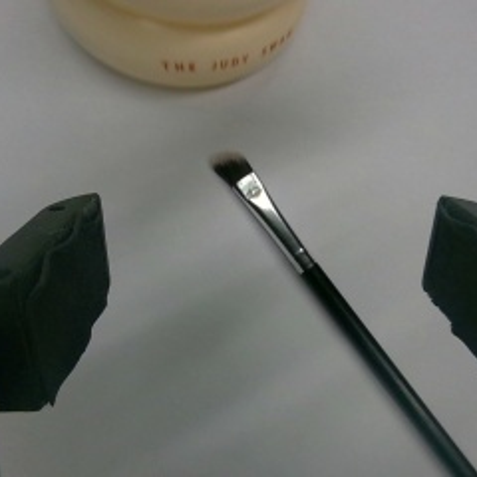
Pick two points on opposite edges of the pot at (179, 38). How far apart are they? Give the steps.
Actual size ~ 7.4 cm
Edge pixels: (80, 44), (283, 44)
Apparent size = 283 - 80 = 203 px
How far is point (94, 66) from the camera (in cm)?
16.7
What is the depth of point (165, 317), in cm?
14.5
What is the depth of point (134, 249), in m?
0.15
